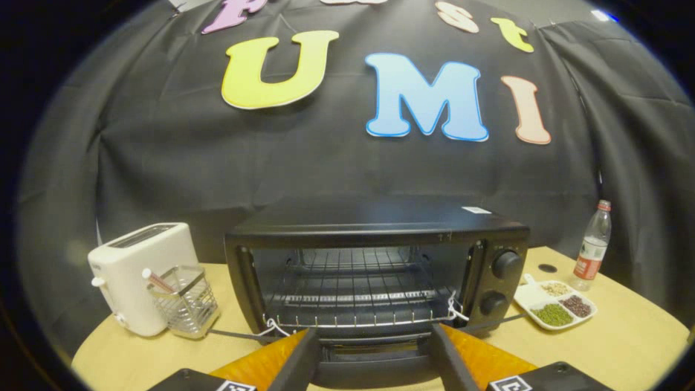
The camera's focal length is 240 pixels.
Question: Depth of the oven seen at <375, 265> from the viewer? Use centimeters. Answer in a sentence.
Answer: The depth at the oven seen at <375, 265> is 47.9 centimeters.

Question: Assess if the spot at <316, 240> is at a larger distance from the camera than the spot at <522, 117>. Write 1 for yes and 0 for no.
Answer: 0

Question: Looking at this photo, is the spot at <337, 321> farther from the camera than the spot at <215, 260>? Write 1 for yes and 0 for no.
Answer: 0

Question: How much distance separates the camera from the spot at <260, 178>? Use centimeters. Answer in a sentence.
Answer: Along the camera's viewing axis, the spot at <260, 178> is 60.0 centimeters out.

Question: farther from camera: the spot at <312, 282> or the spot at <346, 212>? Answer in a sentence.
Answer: In terms of distance to the camera, between the spot at <312, 282> and the spot at <346, 212> the larger belongs to the spot at <312, 282>.

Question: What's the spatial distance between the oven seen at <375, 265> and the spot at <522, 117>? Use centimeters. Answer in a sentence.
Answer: The distance of the oven seen at <375, 265> from the spot at <522, 117> is about 75.5 centimeters.

